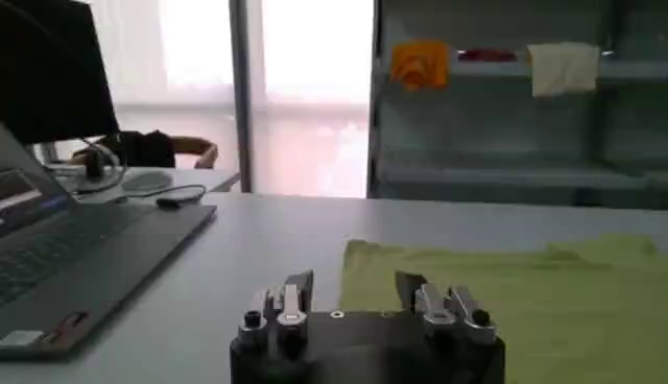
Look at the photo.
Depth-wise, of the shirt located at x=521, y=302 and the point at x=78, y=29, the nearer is the shirt located at x=521, y=302.
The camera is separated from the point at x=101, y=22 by 181 cm.
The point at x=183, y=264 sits 43 cm from the camera.
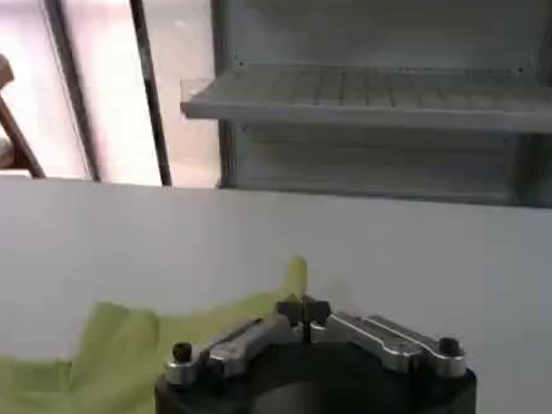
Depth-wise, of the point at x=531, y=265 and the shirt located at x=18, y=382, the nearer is the shirt located at x=18, y=382.
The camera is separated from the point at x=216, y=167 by 161 cm.
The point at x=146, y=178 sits 179 cm from the camera.
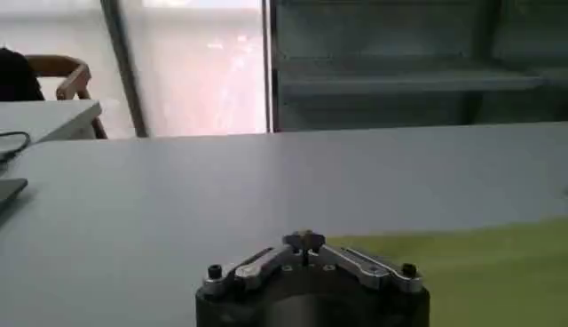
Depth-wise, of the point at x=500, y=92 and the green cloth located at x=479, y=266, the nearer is the green cloth located at x=479, y=266.
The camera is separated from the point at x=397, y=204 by 27 cm.
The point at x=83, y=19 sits 134 cm from the camera.
